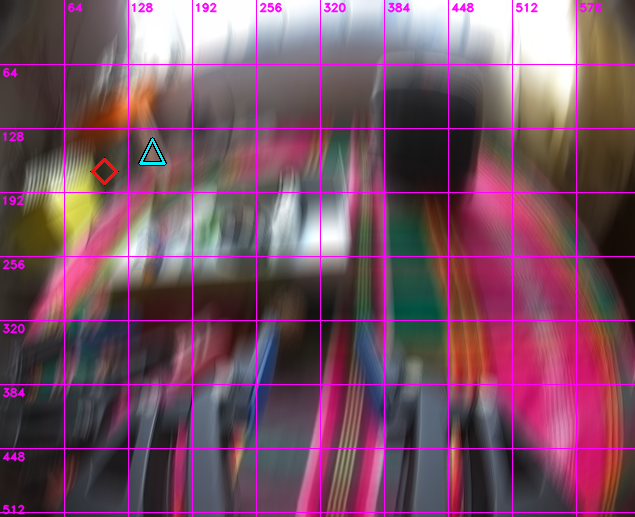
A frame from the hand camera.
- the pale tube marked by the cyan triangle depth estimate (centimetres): 35.4
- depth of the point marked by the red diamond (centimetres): 45.7
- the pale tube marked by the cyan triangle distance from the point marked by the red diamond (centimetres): 27.5
